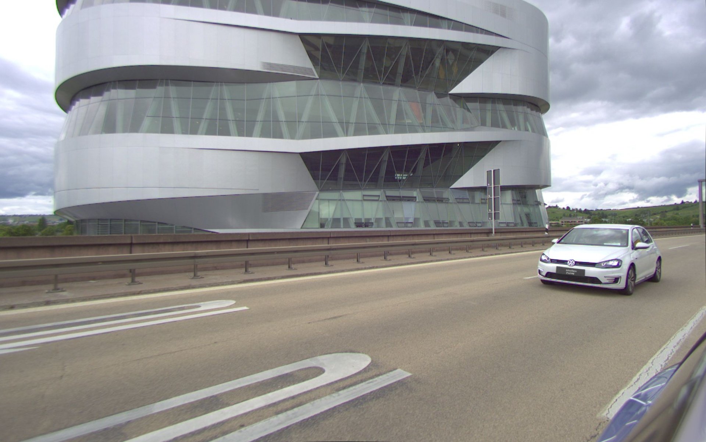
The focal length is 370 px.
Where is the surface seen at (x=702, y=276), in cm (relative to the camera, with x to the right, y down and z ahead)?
(967, 155, 997)

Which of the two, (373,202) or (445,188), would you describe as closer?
(373,202)

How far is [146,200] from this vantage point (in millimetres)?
40372

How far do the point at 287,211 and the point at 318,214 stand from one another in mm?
4045

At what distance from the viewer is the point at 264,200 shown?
4375cm

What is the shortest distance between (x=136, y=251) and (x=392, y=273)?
21.7ft

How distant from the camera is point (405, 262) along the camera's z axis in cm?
1246

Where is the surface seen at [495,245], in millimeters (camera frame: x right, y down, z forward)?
(7669, 1440, 19072)

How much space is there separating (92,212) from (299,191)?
78.3ft

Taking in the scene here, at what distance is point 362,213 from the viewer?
48.3 metres

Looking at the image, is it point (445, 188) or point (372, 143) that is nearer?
point (372, 143)

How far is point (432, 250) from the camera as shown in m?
16.3

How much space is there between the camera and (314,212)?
46.3 m

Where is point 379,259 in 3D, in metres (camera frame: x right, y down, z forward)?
(1.09, 1.45, 12.82)

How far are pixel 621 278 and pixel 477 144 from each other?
50.4 meters

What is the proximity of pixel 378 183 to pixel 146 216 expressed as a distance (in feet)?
94.3

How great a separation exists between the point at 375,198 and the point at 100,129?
33.5m

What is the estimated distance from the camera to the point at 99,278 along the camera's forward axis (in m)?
8.42

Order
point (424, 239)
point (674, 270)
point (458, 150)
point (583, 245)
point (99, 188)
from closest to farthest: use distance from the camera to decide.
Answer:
1. point (583, 245)
2. point (674, 270)
3. point (424, 239)
4. point (99, 188)
5. point (458, 150)

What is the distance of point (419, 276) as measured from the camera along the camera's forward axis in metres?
9.52

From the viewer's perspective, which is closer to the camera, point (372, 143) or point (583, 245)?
point (583, 245)

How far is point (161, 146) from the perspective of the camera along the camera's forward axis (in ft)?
133

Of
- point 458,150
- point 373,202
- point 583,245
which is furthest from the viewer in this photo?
point 458,150
